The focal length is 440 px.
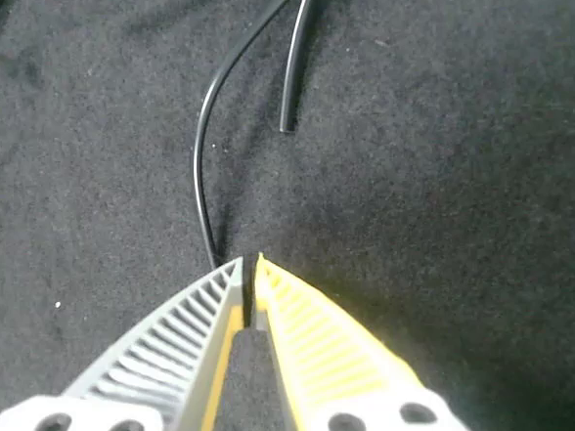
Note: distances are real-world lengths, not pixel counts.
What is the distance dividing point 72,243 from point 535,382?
0.160 metres

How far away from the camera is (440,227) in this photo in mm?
128

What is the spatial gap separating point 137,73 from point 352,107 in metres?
0.080

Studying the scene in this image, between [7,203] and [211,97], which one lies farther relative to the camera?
[7,203]

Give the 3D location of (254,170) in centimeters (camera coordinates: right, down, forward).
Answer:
(-1.1, -1.5, 14.4)

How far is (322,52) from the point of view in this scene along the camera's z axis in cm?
13.6

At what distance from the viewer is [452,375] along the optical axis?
5.07 inches

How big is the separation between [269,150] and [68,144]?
0.084 metres

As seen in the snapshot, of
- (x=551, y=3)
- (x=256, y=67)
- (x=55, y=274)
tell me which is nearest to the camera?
(x=551, y=3)

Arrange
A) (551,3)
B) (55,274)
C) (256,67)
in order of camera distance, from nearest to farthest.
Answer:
(551,3), (256,67), (55,274)

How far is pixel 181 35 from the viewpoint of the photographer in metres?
0.152

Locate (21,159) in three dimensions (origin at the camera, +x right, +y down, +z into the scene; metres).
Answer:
(-0.108, -0.023, 0.176)

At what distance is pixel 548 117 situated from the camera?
12.1 cm

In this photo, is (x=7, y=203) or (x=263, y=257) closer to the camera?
(x=263, y=257)

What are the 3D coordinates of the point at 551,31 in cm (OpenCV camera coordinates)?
(7.0, -4.9, 12.0)

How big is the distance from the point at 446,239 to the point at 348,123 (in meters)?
0.044

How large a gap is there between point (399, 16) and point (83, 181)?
0.125 m

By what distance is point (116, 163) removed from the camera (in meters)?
0.163

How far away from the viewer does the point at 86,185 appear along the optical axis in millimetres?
168

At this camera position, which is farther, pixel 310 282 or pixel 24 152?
pixel 24 152

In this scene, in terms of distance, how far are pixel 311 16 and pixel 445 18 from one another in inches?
1.54

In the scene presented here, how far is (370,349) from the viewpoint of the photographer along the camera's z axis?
0.093 m

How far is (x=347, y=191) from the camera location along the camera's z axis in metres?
0.135
